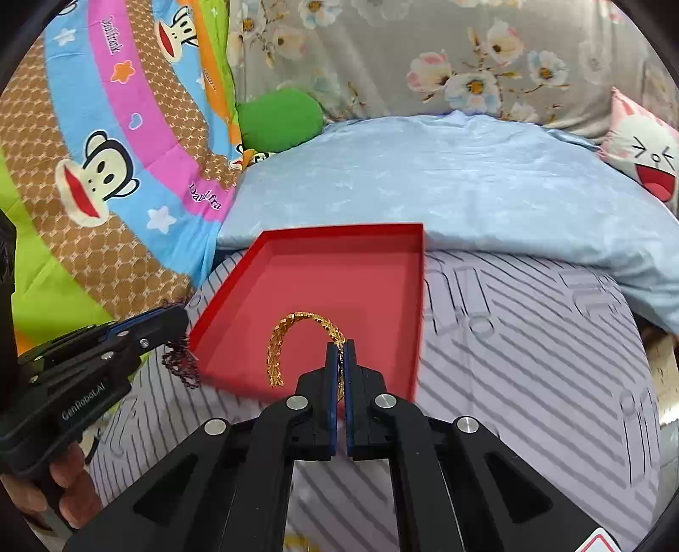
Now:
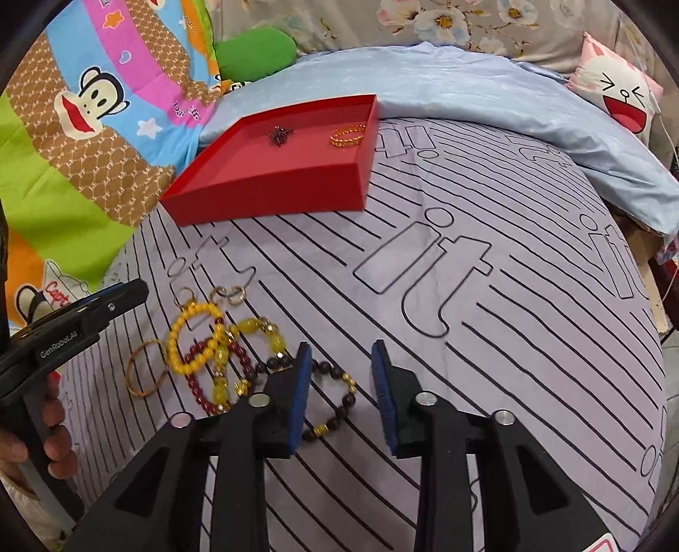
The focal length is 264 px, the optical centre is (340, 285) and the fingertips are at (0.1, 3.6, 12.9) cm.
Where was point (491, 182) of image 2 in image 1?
[545, 374]
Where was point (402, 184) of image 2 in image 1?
[452, 387]
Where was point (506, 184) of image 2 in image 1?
[560, 373]
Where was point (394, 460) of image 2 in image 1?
out of view
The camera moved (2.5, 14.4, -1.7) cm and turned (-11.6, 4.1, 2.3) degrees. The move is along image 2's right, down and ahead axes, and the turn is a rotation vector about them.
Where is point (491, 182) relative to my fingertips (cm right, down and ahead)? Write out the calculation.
In image 1: (545, 374)
Lens distortion: too large to triangulate
Depth ≈ 22.9 cm
Right of the camera ≈ 15.9 cm
Down from the camera ≈ -10.8 cm
Offset = (right, down, depth) - fingertips = (15.9, -10.8, 22.9) - (0.1, 3.6, 12.9) = (15.8, -14.4, 10.0) cm
Between the fingers? no
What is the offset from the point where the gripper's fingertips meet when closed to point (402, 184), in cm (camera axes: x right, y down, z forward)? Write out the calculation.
In image 1: (452, 387)
Lens distortion: too large to triangulate
Depth ≈ 24.6 cm
Right of the camera ≈ 6.1 cm
Down from the camera ≈ -10.1 cm
Offset = (right, down, depth) - fingertips = (6.1, -10.1, 24.6) - (0.1, 3.6, 12.9) = (6.0, -13.7, 11.7) cm
Between the fingers? no
